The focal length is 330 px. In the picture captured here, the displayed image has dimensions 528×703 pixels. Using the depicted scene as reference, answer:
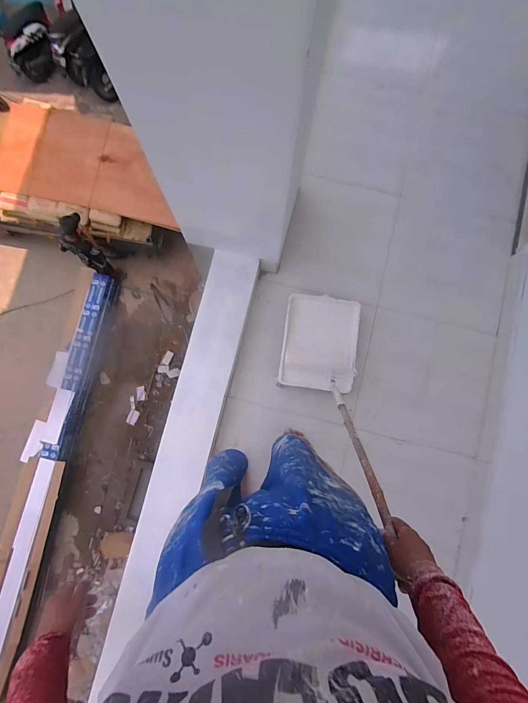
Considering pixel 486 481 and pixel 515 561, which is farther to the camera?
pixel 486 481

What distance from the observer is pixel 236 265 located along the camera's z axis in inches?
48.75

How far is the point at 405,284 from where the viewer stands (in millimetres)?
1368

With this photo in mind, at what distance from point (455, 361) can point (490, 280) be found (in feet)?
1.213

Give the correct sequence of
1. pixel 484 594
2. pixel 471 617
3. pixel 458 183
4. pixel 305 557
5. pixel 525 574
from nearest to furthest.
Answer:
pixel 305 557 → pixel 471 617 → pixel 525 574 → pixel 484 594 → pixel 458 183

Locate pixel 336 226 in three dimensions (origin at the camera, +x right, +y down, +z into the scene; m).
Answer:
(0.299, -0.517, 1.390)

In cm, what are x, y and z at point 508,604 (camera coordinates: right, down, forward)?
(77.4, 80.1, 104.0)

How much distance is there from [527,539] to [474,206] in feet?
4.121

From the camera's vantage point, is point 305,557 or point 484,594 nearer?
point 305,557

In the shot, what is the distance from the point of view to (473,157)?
143.0cm

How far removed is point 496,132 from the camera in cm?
142.7

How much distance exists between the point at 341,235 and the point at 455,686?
4.395 ft

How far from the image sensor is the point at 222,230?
121.8 cm

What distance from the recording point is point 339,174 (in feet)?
4.871

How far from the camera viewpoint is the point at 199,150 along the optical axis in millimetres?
1085

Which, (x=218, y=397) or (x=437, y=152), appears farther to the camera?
(x=437, y=152)

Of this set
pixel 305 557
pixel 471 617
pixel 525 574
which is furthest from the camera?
pixel 525 574

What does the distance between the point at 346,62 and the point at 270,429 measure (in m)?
1.596

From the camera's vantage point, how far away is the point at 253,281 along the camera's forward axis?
1253 millimetres

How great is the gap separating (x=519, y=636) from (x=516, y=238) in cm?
139.1

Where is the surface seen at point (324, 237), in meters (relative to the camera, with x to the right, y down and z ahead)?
(0.251, -0.476, 1.403)

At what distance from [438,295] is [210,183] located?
38.61 inches

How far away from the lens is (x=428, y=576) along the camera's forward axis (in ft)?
1.477
